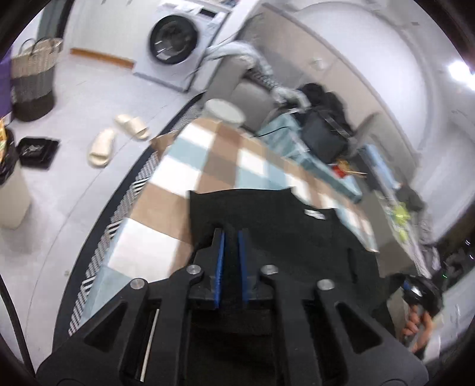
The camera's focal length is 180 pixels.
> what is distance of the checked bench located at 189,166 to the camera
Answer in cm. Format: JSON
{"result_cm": 32.1}
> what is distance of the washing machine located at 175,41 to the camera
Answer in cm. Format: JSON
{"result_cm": 135.3}
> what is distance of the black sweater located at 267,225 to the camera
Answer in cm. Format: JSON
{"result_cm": 30.1}
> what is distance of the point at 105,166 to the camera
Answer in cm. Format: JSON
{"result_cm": 78.2}
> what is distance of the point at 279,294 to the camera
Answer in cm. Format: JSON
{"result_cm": 6.1}
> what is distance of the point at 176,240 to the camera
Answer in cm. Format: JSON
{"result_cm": 22.4}
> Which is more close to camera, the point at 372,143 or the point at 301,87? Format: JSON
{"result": "point at 301,87"}
